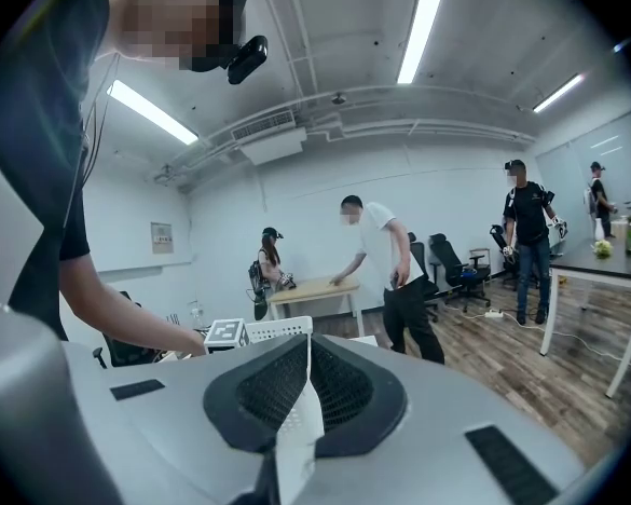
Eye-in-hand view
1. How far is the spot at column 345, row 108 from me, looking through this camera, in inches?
79.0 inches
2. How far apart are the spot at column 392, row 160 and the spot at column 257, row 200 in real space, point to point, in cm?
246.0 centimeters
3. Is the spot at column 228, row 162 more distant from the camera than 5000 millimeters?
no
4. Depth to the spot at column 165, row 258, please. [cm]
225.6 centimeters
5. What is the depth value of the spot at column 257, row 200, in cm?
274.4 centimeters
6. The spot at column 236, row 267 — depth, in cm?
279.8 centimeters
